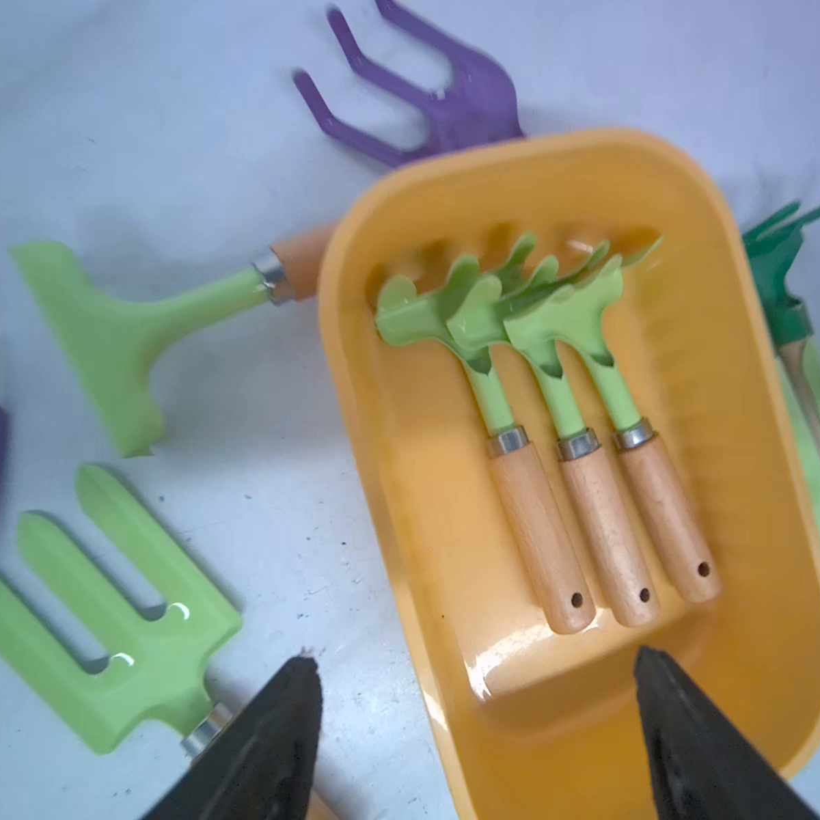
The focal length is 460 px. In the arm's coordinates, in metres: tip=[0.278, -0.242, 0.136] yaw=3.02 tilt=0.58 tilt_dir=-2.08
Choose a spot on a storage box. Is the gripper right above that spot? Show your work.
Storage box: pixel (426, 497)
Going straight down, the gripper lands at: (417, 584)
Offset right in the picture ≈ 0.012 m
Offset up in the picture ≈ 0.021 m
Picture right, in the arm's axes = (cos(yaw), sin(yaw)) = (cos(3.02), sin(3.02)) = (-0.993, 0.121)
Picture up, in the arm's axes = (-sin(yaw), cos(yaw)) = (-0.121, -0.993)
Move = offset right * picture right + offset up * picture up = 0.012 * (-0.993, 0.121) + 0.021 * (-0.121, -0.993) = (-0.014, -0.019) m
Target = tip + move = (0.278, -0.242) + (-0.014, -0.019) = (0.264, -0.261) m
Length of the move = sqrt((-0.014)^2 + (-0.019)^2) = 0.024 m
Lined up (within 0.02 m)? 0.024 >= 0.02, so no
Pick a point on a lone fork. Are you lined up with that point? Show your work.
Lone fork: pixel (108, 603)
Going straight down, the gripper lands at: (417, 584)
Offset right in the picture ≈ -0.116 m
Offset up in the picture ≈ -0.016 m
Picture right, in the arm's axes = (cos(yaw), sin(yaw)) = (cos(3.02), sin(3.02)) = (-0.993, 0.121)
Picture up, in the arm's axes = (-sin(yaw), cos(yaw)) = (-0.121, -0.993)
Move = offset right * picture right + offset up * picture up = -0.116 * (-0.993, 0.121) + (-0.016) * (-0.121, -0.993) = (0.117, 0.002) m
Target = tip + move = (0.278, -0.242) + (0.117, 0.002) = (0.395, -0.240) m
Length of the move = sqrt(0.117^2 + 0.002^2) = 0.117 m
Lined up (within 0.02 m)? 0.117 >= 0.02, so no
